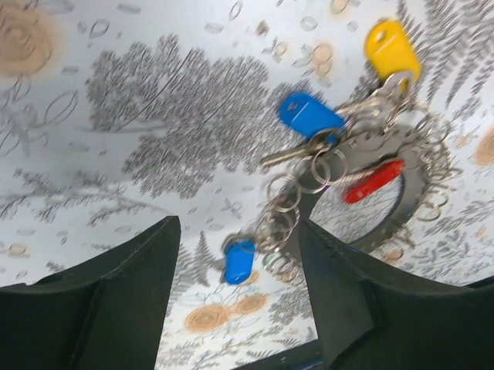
Is a leftward move in the image the correct choice for getting from the blue key @ (x=309, y=116) to the yellow key @ (x=392, y=48)?

No

Is the x-value of the yellow key @ (x=392, y=48) larger than that of the blue key @ (x=309, y=116) in the image?

Yes

If you scatter-plot the objects' pixel coordinates on matplotlib's default y-up axes without inverting them, which of the yellow key @ (x=392, y=48) or the blue key @ (x=309, y=116) is plotted lower?

The yellow key

